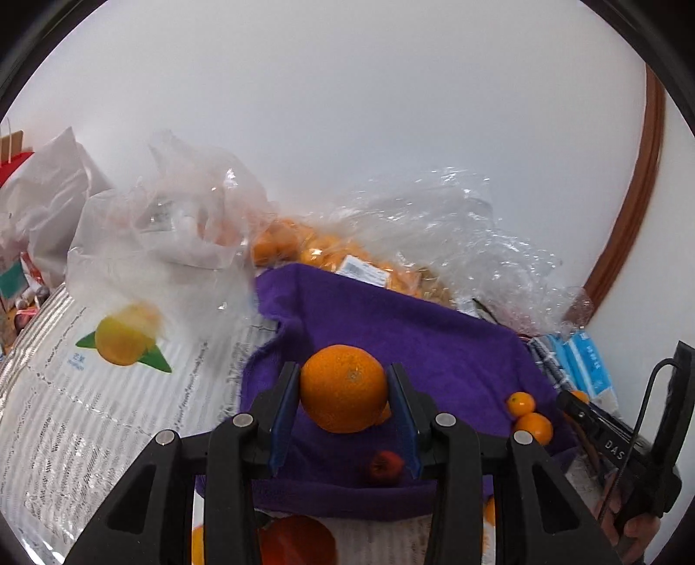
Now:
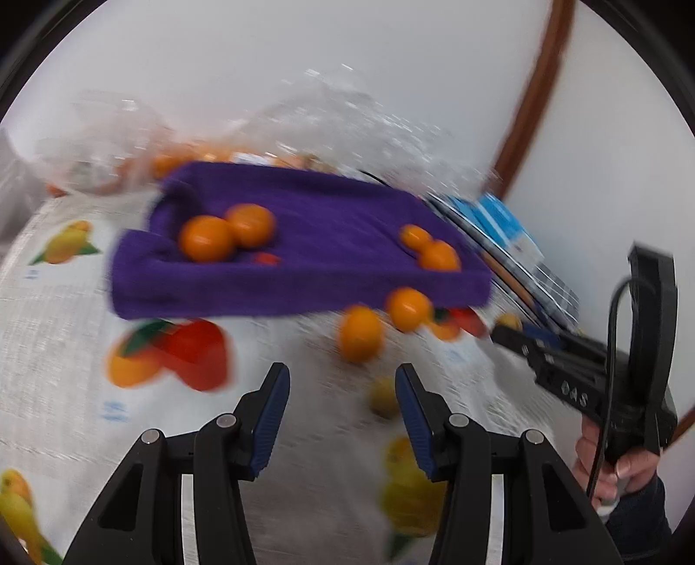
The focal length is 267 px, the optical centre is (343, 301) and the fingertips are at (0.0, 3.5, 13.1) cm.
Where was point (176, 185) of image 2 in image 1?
[281, 332]
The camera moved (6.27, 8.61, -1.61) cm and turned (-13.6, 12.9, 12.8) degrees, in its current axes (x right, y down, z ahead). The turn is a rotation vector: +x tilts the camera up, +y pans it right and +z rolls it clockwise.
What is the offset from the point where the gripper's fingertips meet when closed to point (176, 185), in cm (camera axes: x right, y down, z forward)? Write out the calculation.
Match in image 1: (281, 332)
Lens distortion: too large to triangulate
Estimated depth ≈ 17.2 cm
Right of the camera ≈ -13.7 cm
Down from the camera ≈ -9.6 cm
From the fingertips = (right, down, depth) - fingertips = (-13.7, -9.6, 17.2) - (0.0, 3.5, 13.1) = (-13.7, -13.1, 4.1) cm
Between the fingers? no
